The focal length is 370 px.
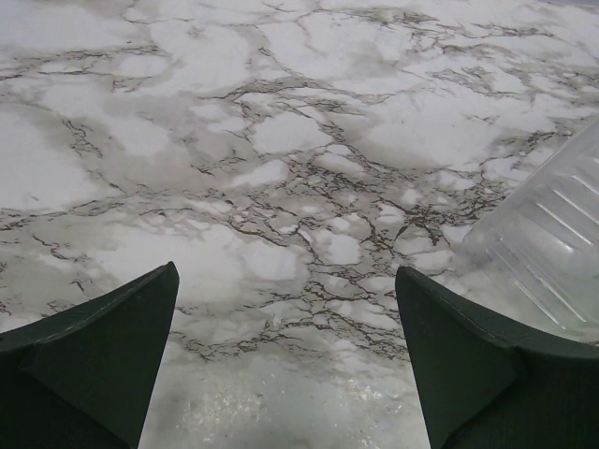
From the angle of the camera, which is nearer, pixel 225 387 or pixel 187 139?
pixel 225 387

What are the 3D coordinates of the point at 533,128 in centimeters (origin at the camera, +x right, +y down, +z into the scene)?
(20.3, -8.8, 31.8)

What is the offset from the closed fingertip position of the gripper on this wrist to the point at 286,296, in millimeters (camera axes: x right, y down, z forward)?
(-2, 19, 56)

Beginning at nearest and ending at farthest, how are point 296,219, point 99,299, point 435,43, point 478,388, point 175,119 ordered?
point 478,388 → point 99,299 → point 296,219 → point 175,119 → point 435,43

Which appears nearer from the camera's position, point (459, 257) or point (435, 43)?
point (459, 257)

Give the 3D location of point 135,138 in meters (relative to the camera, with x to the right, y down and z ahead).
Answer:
(-0.112, -0.060, 0.244)

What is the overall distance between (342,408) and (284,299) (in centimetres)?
6.3

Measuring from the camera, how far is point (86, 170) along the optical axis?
0.225m

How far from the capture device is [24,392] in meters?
0.067

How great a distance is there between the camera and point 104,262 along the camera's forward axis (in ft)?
0.652

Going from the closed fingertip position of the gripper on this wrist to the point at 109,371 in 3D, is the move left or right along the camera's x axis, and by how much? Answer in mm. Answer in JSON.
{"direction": "left", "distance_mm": 45}

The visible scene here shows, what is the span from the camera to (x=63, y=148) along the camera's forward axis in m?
0.231

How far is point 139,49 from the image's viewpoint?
0.948 ft

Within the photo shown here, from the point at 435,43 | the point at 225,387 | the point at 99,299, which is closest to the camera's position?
the point at 99,299

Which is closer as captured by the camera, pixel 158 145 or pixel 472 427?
pixel 472 427

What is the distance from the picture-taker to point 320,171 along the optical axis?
25.5cm

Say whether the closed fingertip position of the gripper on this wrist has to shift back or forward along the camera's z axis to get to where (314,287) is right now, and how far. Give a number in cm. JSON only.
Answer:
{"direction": "forward", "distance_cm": 6.2}

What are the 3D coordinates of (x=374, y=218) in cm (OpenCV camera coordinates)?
(4.8, -0.7, 24.2)

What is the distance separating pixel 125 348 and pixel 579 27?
1.872 ft

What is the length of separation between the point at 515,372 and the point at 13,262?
22.8cm

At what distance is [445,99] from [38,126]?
31.1cm

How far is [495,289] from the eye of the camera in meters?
0.229

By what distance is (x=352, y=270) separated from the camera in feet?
0.723

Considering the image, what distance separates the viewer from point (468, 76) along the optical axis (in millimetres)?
343

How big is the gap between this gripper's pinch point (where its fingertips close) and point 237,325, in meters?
0.061

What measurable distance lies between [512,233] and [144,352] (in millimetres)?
178

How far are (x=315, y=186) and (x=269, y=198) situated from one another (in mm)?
34
